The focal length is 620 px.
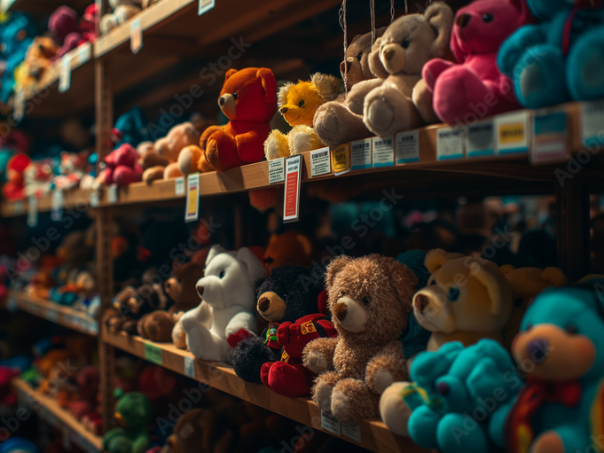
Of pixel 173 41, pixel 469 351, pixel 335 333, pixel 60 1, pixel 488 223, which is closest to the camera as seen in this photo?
pixel 469 351

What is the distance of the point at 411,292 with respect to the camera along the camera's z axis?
3.41 feet

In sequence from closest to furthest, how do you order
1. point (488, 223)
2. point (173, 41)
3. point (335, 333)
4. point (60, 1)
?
1. point (335, 333)
2. point (173, 41)
3. point (488, 223)
4. point (60, 1)

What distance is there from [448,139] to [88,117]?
8.07 ft

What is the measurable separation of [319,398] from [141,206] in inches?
52.5

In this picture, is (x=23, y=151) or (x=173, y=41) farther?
(x=23, y=151)

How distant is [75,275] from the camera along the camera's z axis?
2.44 metres

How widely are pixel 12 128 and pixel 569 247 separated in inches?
113

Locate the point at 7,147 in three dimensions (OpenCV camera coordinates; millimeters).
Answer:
(-1505, -404, 3037)

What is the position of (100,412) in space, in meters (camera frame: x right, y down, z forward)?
(-0.70, 0.65, 2.10)

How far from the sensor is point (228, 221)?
6.03 feet

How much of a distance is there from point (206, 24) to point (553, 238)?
1033mm

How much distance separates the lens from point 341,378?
1033 mm

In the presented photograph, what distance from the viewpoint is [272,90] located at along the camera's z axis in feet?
4.30

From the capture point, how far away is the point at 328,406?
3.36 feet

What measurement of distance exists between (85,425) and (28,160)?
1.46m

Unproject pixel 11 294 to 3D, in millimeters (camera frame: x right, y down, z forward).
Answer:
(-1420, 334, 2910)

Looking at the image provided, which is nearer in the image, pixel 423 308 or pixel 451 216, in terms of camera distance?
pixel 423 308

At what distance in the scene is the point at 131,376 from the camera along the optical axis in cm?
205

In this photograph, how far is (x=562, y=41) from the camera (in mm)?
717

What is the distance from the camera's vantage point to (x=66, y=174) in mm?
2416

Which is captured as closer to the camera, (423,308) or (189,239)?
(423,308)

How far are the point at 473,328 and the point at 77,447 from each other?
80.1 inches
